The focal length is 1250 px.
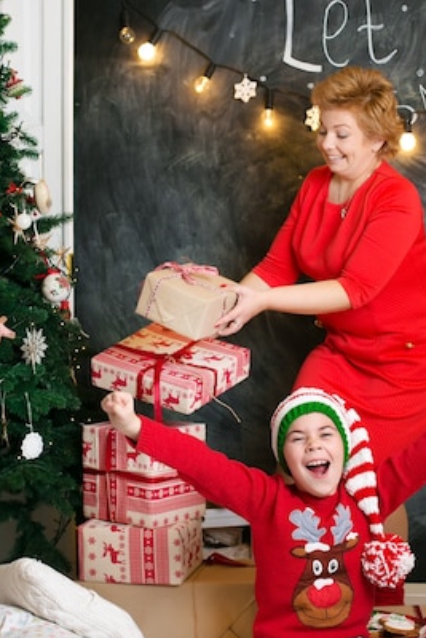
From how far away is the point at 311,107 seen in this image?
4288 mm

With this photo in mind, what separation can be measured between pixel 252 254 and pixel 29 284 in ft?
2.99

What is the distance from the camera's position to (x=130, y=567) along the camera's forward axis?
3538 millimetres

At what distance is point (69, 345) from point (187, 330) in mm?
559

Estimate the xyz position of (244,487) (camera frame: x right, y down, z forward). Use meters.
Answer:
(0.08, 0.42, 3.11)

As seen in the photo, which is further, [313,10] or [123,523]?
[313,10]

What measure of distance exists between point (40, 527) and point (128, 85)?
1.56 metres

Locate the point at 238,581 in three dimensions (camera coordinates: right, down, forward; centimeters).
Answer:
(7, 73, 352)

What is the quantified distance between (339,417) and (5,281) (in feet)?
3.69

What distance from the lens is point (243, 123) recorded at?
4323 millimetres

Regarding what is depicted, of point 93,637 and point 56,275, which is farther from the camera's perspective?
point 56,275

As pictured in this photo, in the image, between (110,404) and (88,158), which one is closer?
(110,404)

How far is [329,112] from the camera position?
3.71 m

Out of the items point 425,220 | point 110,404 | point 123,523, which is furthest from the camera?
point 425,220

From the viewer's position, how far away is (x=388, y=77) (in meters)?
4.27

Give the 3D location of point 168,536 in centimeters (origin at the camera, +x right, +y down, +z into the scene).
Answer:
(-12, 61, 351)

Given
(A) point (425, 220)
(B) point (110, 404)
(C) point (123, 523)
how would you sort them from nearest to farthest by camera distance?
(B) point (110, 404), (C) point (123, 523), (A) point (425, 220)

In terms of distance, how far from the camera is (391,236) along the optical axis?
143 inches

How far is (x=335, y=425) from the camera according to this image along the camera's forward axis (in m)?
3.09

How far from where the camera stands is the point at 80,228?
14.4ft

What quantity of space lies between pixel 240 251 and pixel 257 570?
1491mm

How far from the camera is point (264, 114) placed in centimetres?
431

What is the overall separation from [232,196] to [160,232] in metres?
0.28
